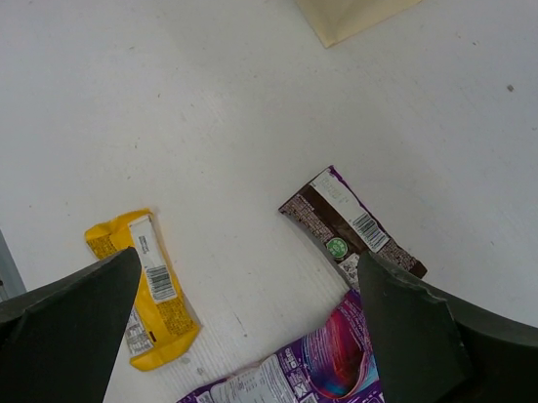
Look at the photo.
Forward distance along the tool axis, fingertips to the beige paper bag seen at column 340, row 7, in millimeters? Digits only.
282
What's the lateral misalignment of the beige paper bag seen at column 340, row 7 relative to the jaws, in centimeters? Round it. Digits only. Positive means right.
+7
